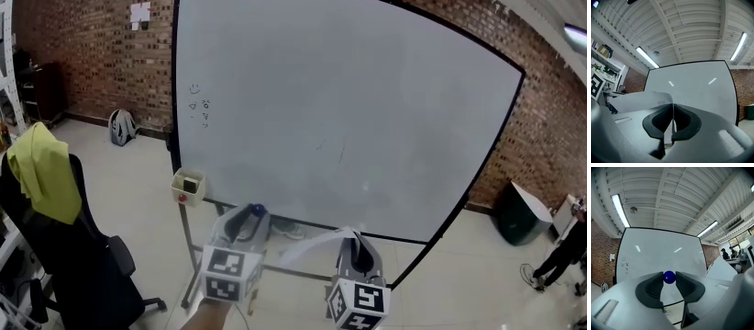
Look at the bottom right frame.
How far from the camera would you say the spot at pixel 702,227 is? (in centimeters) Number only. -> 212.9
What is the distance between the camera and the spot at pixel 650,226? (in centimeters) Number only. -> 177.9
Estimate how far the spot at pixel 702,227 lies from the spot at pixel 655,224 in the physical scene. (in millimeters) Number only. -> 2225
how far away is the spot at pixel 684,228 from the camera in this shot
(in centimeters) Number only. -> 219.1
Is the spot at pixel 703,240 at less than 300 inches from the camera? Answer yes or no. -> Yes.
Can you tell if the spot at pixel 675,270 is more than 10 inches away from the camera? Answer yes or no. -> Yes.
